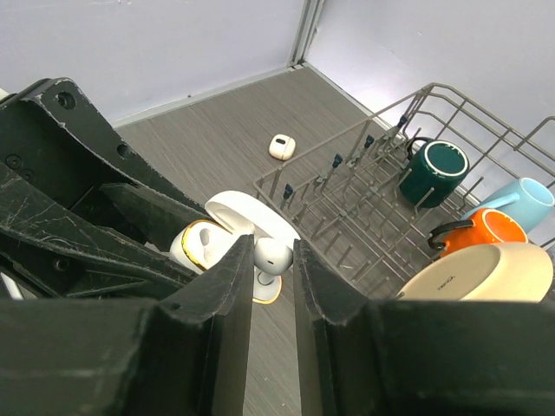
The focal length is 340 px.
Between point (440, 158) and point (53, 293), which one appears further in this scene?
point (440, 158)

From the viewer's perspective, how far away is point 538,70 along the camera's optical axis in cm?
52.8

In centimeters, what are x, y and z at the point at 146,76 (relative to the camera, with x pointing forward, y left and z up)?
(63.7, 25.1, 24.7)

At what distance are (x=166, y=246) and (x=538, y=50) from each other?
0.624 meters

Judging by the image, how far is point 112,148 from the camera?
0.160 metres

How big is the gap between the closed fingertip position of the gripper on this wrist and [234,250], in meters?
0.030

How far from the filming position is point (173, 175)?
0.552 meters

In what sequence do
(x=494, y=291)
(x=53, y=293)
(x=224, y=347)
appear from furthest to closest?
(x=494, y=291) → (x=53, y=293) → (x=224, y=347)

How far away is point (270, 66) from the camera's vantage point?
84.9cm

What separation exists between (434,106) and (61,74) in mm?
659

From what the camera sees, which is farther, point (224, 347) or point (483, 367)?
point (224, 347)

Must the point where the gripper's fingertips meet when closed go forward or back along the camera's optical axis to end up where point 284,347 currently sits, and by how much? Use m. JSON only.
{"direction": "forward", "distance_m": 0.283}

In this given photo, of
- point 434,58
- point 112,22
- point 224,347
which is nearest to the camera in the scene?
point 224,347

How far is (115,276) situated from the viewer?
0.157 meters

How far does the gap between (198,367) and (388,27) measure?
2.570ft

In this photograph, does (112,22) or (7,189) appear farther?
(112,22)

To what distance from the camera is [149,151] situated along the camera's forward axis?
1.874ft

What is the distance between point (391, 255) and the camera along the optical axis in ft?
1.756

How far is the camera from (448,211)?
60.5 cm

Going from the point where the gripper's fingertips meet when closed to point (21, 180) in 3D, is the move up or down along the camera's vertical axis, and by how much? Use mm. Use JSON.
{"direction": "up", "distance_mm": 28}

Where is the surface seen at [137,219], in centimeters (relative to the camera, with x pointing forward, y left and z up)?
(18.0, 7.5, -0.6)

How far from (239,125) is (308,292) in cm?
60.2

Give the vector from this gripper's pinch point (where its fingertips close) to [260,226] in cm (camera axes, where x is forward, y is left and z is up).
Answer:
(0.1, 0.5, 1.0)

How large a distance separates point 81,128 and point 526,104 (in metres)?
0.658

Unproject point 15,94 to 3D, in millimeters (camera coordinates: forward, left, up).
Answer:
(149, 117, 50)

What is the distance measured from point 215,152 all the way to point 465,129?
1.530 feet

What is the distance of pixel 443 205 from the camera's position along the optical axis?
0.610m
